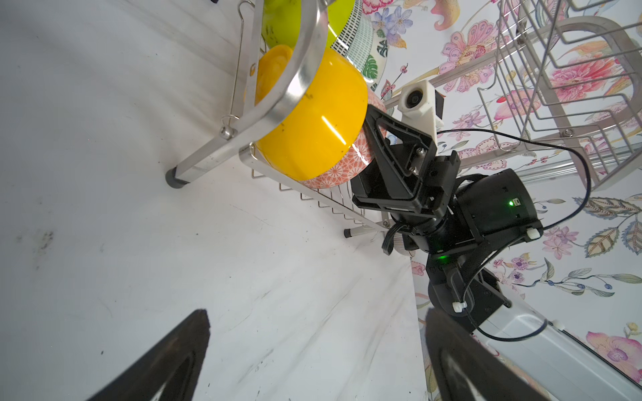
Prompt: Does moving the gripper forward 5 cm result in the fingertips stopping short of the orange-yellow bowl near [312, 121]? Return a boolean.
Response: True

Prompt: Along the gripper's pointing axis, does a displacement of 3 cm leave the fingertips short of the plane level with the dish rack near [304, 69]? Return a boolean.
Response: True

